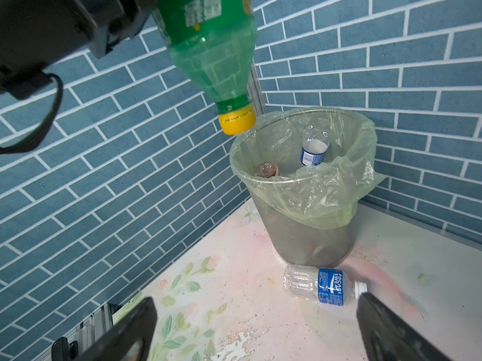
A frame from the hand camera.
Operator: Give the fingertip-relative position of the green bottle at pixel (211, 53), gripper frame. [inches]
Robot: Left 1.0in; up 4.0in; forward 3.4in
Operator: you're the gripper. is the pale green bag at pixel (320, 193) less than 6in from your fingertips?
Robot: Nope
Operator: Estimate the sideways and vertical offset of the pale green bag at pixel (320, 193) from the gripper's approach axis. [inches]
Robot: Right 3.9in; down 2.0in
